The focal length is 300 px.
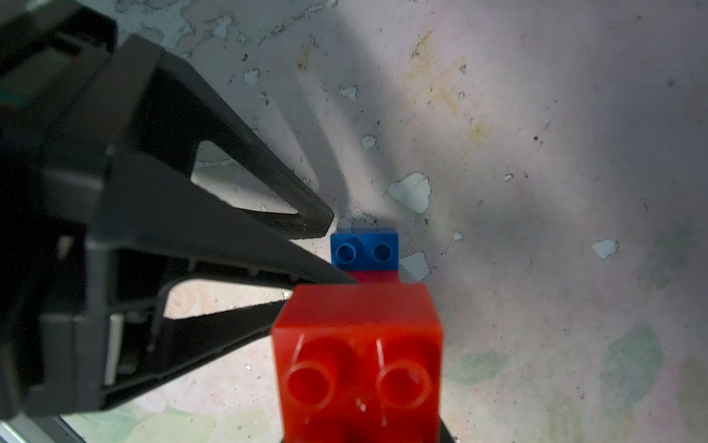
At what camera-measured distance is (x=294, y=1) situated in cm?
14.7

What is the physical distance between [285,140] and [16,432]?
24.3cm

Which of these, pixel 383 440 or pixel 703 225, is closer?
pixel 383 440

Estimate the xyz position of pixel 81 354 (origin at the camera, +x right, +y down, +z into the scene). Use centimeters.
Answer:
(-5.9, 2.7, 6.3)

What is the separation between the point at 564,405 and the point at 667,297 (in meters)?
0.074

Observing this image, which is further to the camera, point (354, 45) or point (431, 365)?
point (354, 45)

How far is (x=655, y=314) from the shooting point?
0.151m

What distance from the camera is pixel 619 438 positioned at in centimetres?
15.8

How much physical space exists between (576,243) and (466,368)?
0.083 m

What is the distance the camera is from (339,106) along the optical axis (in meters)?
0.150

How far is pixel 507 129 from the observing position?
14.6cm

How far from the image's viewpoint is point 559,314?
154 mm

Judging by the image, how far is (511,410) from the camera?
0.527 feet

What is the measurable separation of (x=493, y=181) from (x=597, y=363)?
109mm

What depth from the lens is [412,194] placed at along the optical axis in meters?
0.152

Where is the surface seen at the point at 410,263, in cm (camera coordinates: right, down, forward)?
(3.0, 2.1, 15.5)

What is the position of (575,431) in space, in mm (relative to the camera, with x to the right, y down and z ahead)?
(124, 110, 159)

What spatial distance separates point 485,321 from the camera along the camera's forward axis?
0.512 ft

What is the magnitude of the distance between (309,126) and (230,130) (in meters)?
0.049

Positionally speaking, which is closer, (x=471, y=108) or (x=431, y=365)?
(x=431, y=365)

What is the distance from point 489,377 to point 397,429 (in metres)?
0.125
